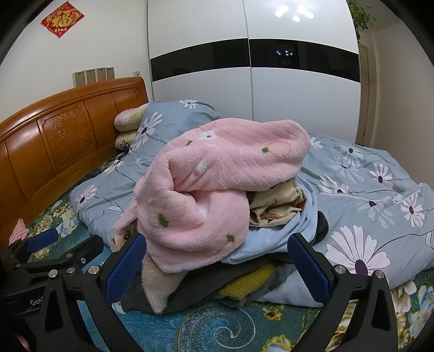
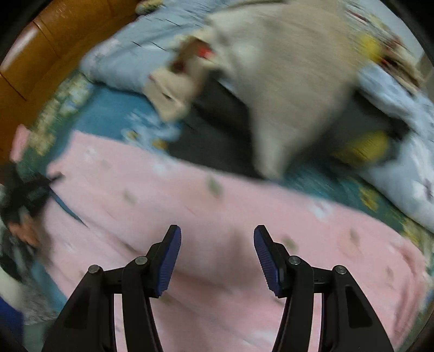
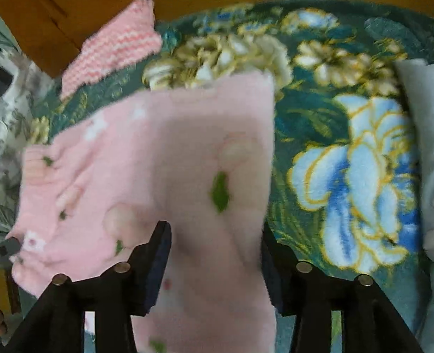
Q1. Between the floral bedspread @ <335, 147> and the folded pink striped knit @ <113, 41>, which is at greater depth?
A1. The folded pink striped knit.

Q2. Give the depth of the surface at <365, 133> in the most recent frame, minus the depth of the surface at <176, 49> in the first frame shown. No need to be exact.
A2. -1035mm.

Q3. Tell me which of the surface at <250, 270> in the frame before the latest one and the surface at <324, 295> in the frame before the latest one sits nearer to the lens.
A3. The surface at <324, 295> in the frame before the latest one.

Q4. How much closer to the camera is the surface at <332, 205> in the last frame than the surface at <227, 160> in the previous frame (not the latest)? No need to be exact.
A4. 36mm.

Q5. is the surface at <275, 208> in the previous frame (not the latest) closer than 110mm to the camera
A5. No.

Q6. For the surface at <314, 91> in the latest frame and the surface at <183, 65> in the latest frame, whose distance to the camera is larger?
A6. The surface at <183, 65> in the latest frame.

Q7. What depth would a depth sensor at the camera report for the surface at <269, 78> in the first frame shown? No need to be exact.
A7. About 1117mm.

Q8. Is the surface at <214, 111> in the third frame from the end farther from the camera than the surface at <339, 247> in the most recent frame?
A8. Yes.

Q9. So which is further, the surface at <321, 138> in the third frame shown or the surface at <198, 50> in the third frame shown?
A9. The surface at <198, 50> in the third frame shown.

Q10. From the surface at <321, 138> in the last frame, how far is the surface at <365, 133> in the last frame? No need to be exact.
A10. About 57mm.

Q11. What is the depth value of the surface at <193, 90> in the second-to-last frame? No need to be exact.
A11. About 238mm.

